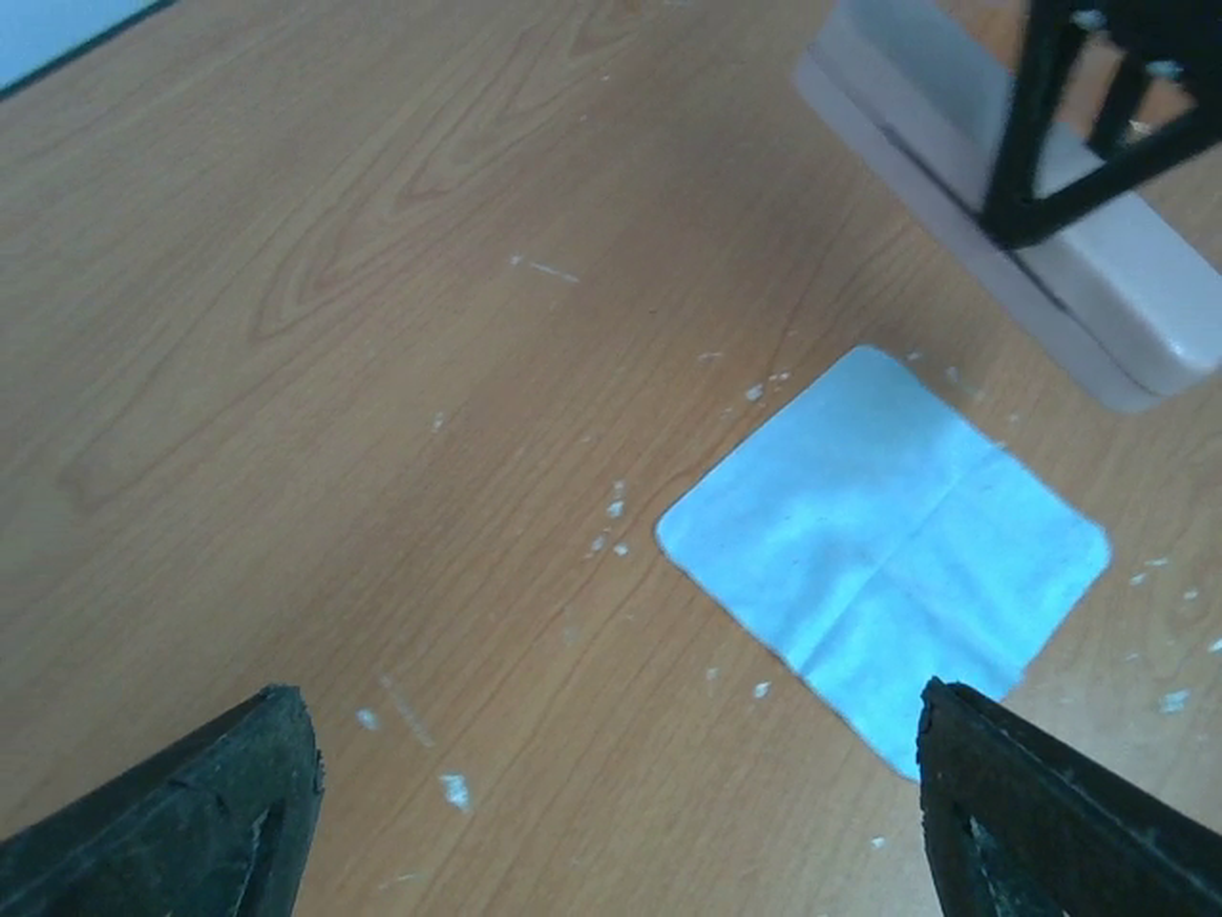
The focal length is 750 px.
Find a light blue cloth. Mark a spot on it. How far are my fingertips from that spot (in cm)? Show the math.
Where the fingertips would meet: at (615, 734), depth ≈ 9.5 cm
Light blue cloth: at (884, 545), depth ≈ 29.1 cm
Forward = object depth − fingertip depth = 29.1 − 9.5 = 19.6 cm
Right of the fingertips ≈ 10.8 cm
Down from the fingertips ≈ -0.2 cm
Total distance = √(forward² + right² + down²) = √(19.6² + 10.8² + (-0.2)²) = 22.4 cm
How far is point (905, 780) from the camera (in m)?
0.253
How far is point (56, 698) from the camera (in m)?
0.244
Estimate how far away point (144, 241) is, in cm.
33.0
